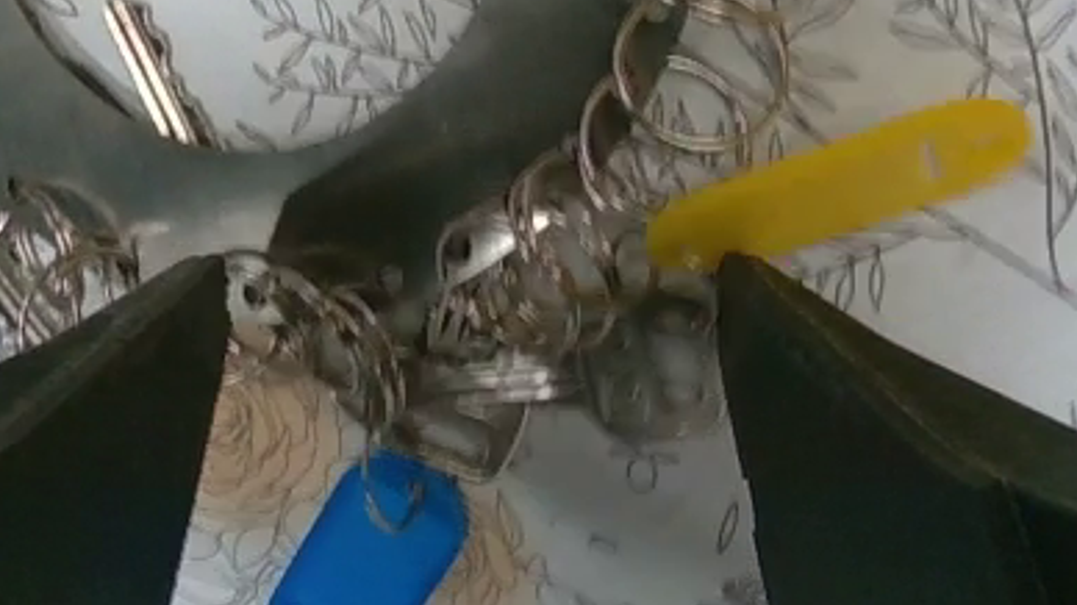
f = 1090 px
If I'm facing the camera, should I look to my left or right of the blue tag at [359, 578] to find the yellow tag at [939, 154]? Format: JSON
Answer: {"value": "left"}
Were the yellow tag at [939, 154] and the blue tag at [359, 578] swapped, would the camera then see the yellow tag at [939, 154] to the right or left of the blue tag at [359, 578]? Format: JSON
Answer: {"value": "left"}
